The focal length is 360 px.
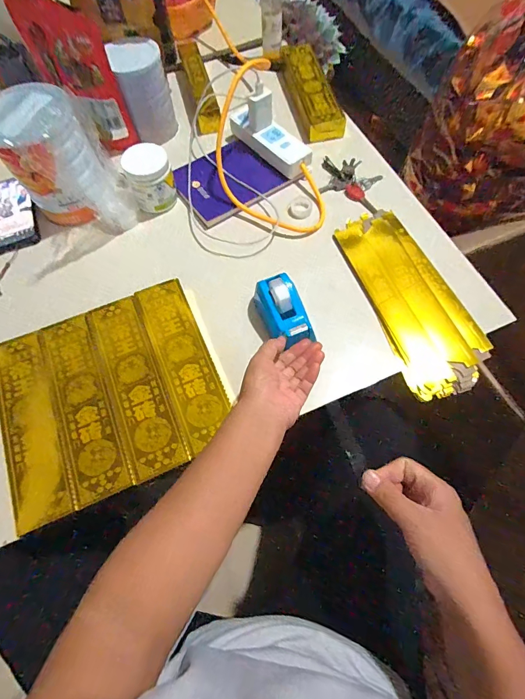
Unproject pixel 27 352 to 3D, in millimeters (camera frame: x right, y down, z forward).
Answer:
(-319, 4, 488)

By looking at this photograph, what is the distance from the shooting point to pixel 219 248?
60.4 centimetres

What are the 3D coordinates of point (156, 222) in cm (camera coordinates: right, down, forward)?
(-18.0, -21.6, 61.3)

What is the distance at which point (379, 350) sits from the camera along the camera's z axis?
1.703ft

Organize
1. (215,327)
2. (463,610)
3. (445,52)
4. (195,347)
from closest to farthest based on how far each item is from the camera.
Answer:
(463,610) → (195,347) → (215,327) → (445,52)

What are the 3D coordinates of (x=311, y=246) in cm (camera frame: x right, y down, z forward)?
(7.9, -16.7, 58.4)

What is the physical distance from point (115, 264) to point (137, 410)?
27.9cm

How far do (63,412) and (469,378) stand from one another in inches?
20.65

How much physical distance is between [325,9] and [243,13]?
1.052 ft

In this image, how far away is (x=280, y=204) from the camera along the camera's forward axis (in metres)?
0.615

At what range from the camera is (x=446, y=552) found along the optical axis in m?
0.298

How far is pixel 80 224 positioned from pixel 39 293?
13.7cm

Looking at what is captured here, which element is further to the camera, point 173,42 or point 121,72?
point 173,42

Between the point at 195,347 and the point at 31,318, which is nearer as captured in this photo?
the point at 195,347

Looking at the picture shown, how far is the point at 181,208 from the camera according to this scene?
616 mm

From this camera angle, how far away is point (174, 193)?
608mm

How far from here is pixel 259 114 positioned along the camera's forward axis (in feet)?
2.053

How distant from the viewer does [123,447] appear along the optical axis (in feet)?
1.424

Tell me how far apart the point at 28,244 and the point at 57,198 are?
99mm

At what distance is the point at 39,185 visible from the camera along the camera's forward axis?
0.554 m

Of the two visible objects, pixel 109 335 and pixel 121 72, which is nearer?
pixel 109 335

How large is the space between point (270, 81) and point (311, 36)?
2.572ft

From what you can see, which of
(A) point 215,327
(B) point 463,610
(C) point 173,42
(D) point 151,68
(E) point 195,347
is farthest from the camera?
(C) point 173,42
